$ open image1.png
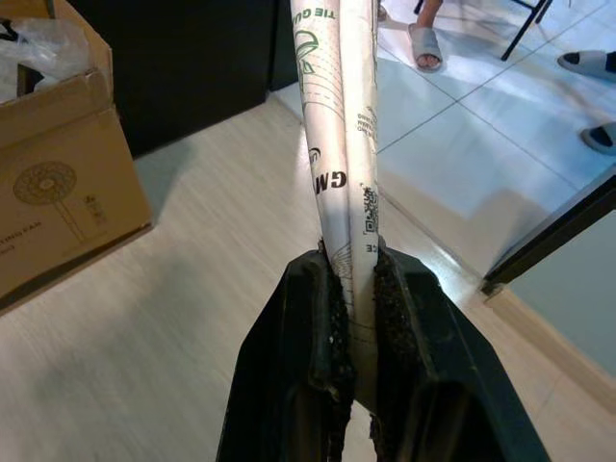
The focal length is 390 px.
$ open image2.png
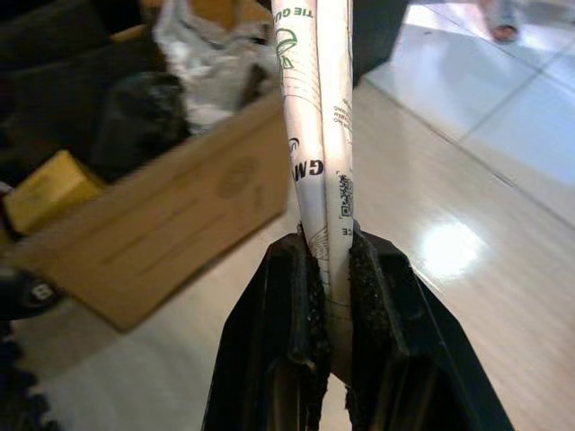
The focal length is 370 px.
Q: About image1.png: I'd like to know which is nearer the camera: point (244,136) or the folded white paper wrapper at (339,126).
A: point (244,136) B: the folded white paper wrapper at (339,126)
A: B
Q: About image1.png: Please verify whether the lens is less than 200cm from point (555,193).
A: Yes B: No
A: A
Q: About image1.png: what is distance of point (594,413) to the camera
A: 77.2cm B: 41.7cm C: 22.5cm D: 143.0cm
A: A
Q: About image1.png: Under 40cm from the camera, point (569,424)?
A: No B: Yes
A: A
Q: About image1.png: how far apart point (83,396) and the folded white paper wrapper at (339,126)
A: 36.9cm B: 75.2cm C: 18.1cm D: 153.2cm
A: B
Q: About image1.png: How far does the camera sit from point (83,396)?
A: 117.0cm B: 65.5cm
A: B
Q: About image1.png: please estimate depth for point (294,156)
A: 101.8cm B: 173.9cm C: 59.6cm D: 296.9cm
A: A
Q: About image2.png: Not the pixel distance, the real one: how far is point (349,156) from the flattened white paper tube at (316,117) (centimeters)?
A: 1.2cm
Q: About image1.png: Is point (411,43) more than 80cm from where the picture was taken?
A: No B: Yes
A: B
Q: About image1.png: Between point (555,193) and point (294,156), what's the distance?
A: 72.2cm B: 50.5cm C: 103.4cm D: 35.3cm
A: A
